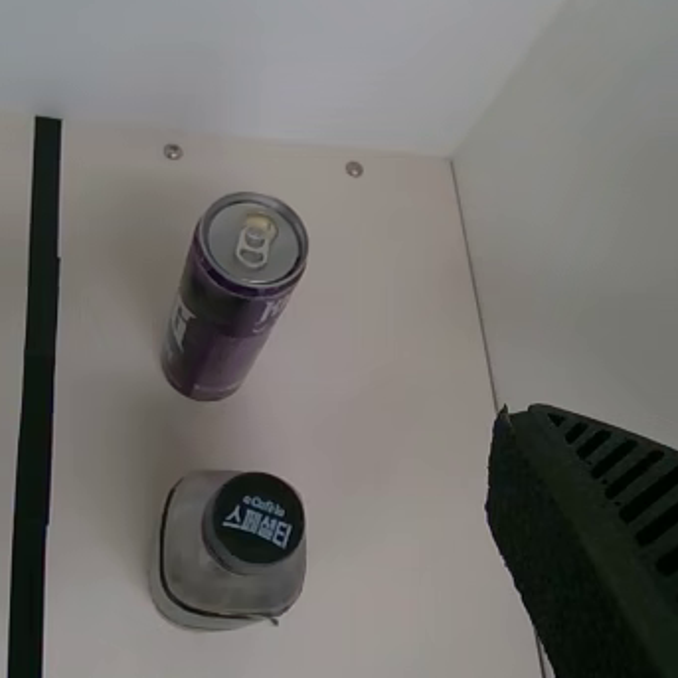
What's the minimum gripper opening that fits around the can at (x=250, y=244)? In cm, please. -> 5.2 centimetres
